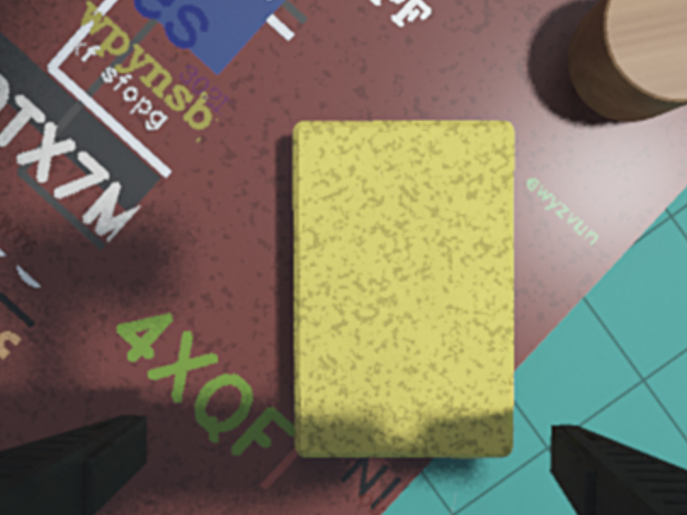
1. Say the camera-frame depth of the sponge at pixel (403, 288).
Around 17.4 cm.
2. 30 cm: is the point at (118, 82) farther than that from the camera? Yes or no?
No.
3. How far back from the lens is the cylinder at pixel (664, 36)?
Around 15.2 cm.
